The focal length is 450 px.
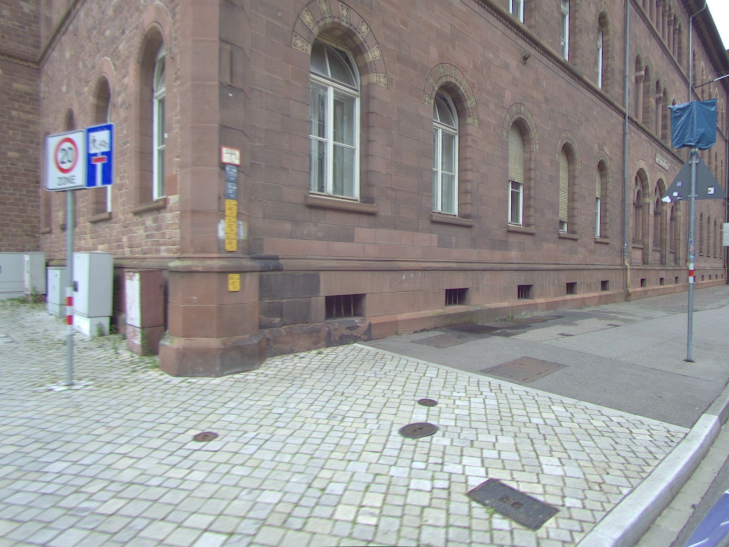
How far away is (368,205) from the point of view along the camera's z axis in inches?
303

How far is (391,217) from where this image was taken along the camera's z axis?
817cm

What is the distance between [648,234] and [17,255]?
24.4m

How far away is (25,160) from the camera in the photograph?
14.0 meters

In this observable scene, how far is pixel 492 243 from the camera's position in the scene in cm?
1068

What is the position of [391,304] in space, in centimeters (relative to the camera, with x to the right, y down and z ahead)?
(49, 53, 802)

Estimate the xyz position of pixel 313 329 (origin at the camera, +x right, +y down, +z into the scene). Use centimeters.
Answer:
(-76, 79, 673)

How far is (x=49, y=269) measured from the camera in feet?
34.4

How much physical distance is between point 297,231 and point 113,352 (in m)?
3.08

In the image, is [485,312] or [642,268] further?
[642,268]

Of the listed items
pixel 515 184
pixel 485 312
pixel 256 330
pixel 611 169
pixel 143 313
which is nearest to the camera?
pixel 256 330

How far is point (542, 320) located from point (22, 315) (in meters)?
11.8

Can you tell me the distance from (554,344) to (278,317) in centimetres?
451

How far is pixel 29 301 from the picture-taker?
12.5 meters

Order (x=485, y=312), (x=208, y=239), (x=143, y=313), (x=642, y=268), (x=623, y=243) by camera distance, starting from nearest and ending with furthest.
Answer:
(x=208, y=239) < (x=143, y=313) < (x=485, y=312) < (x=623, y=243) < (x=642, y=268)

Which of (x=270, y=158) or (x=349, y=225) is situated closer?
(x=270, y=158)

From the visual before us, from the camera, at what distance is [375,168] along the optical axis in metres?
7.88

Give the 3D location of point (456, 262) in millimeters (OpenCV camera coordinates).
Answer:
(1951, -220, 9502)

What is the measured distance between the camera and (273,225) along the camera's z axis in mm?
6439

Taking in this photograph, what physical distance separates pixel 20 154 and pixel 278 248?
1211 cm

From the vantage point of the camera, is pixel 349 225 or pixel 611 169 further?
pixel 611 169

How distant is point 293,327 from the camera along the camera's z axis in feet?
21.3

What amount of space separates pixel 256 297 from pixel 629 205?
17.6 meters
